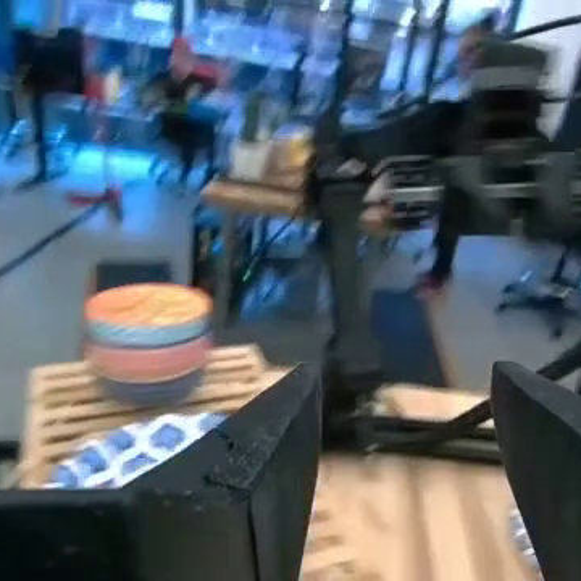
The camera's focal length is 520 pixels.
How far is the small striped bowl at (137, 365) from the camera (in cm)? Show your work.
True span ~ 11.2 cm
Edge pixels: (91, 364), (207, 356)
Apparent span = sqrt((207 - 91)**2 + (364 - 356)**2) = 116 px
Distance from the camera = focal length * true span / apparent span = 520 * 11.2 / 116 = 50.2 cm
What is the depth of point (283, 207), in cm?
213.6
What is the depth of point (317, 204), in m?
0.790
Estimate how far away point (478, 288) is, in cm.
407.4
